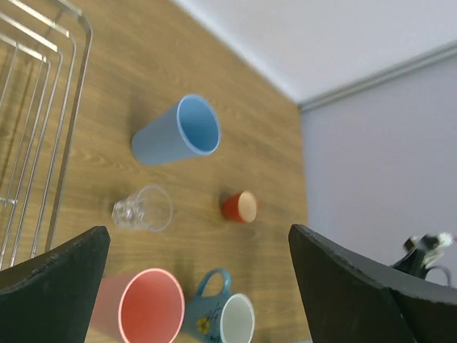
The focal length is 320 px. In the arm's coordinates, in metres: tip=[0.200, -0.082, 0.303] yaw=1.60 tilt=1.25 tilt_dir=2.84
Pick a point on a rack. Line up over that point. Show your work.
Rack: at (14, 59)
Spot straight below the gripper: (11, 252)
Offset right in the picture ≈ -0.027 m
Offset up in the picture ≈ 0.247 m
Picture right, in the arm's axes = (cos(yaw), sin(yaw)) = (cos(1.60), sin(1.60)) = (-0.029, 1.000)
Picture up, in the arm's axes = (-sin(yaw), cos(yaw)) = (-1.000, -0.029)
Move = offset right × picture right + offset up × picture up = -0.027 × (-0.029, 1.000) + 0.247 × (-1.000, -0.029) = (-0.246, -0.034) m
Goal = tip + move = (0.200, -0.082) + (-0.246, -0.034) = (-0.046, -0.116) m
Length of the move = √((-0.246)² + (-0.034)²) = 0.248 m
Lined up before moving (within 0.02 m)? 0.248 ≥ 0.02, so no
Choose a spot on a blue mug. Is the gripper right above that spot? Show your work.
Blue mug: at (219, 319)
Spot straight below the gripper: (11, 252)
Offset right in the picture ≈ 0.248 m
Offset up in the picture ≈ -0.090 m
Picture right, in the arm's axes = (cos(yaw), sin(yaw)) = (cos(1.60), sin(1.60)) = (-0.029, 1.000)
Picture up, in the arm's axes = (-sin(yaw), cos(yaw)) = (-1.000, -0.029)
Move = offset right × picture right + offset up × picture up = 0.248 × (-0.029, 1.000) + (-0.090) × (-1.000, -0.029) = (0.083, 0.251) m
Goal = tip + move = (0.200, -0.082) + (0.083, 0.251) = (0.283, 0.169) m
Length of the move = √(0.083² + 0.251²) = 0.264 m
Lined up (within 0.02 m)? 0.264 ≥ 0.02, so no
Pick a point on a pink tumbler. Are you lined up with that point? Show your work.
Pink tumbler: at (138, 311)
Spot straight below the gripper: (11, 252)
Offset right in the picture ≈ 0.137 m
Offset up in the picture ≈ -0.071 m
Picture right, in the arm's axes = (cos(yaw), sin(yaw)) = (cos(1.60), sin(1.60)) = (-0.029, 1.000)
Picture up, in the arm's axes = (-sin(yaw), cos(yaw)) = (-1.000, -0.029)
Move = offset right × picture right + offset up × picture up = 0.137 × (-0.029, 1.000) + (-0.071) × (-1.000, -0.029) = (0.067, 0.139) m
Goal = tip + move = (0.200, -0.082) + (0.067, 0.139) = (0.267, 0.057) m
Length of the move = √(0.067² + 0.139²) = 0.154 m
Lined up (within 0.02 m)? 0.154 ≥ 0.02, so no
